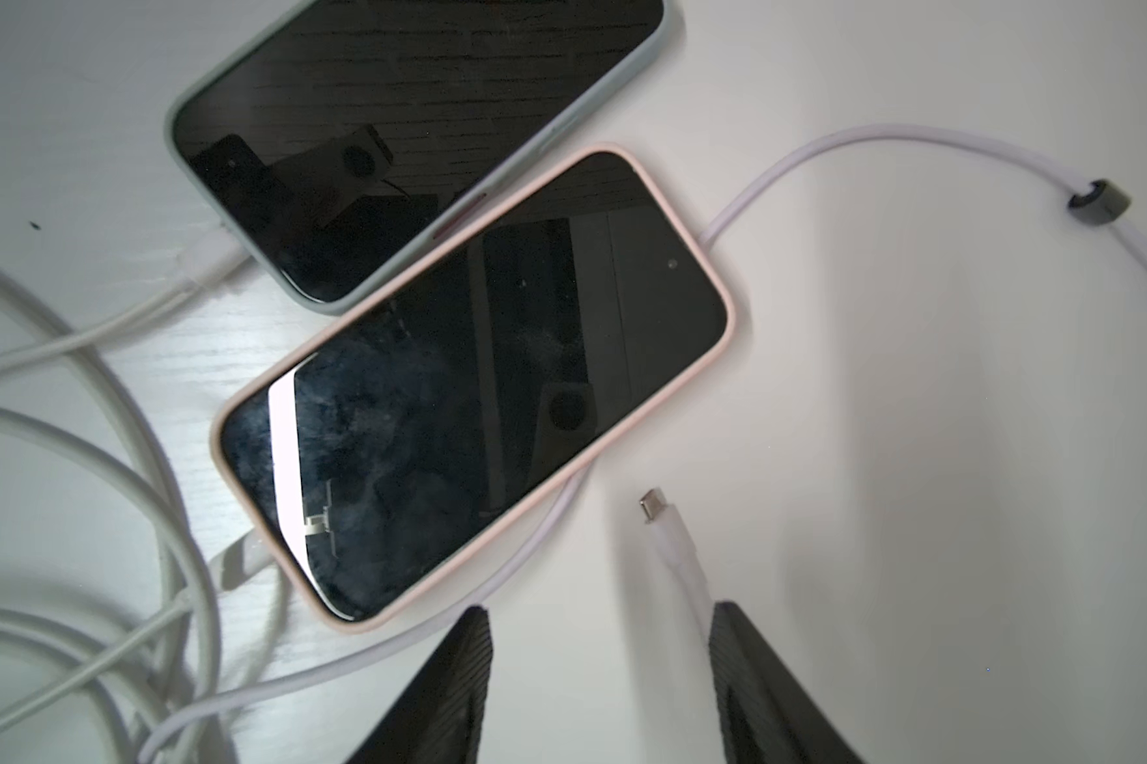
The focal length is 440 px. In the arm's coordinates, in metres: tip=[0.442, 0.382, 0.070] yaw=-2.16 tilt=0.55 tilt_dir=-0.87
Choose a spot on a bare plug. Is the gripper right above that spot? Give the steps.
Bare plug: pixel (651, 504)
Going straight down, the gripper lands at: (579, 551)
Gap right in the picture ≈ 0.025 m
Gap up in the picture ≈ 0.014 m
Picture right, in the arm's axes = (cos(yaw), sin(yaw)) = (cos(-2.16), sin(-2.16)) = (-0.556, -0.831)
Picture up, in the arm's axes = (-sin(yaw), cos(yaw)) = (0.831, -0.556)
Move = gap right × picture right + gap up × picture up = 0.025 × (-0.556, -0.831) + 0.014 × (0.831, -0.556) = (-0.002, -0.029) m
Target = tip + move = (0.442, 0.382) + (-0.002, -0.029) = (0.440, 0.353) m
Length of the move = √((-0.002)² + (-0.029)²) = 0.029 m
Lined up (within 0.02 m)? 0.029 ≥ 0.02, so no
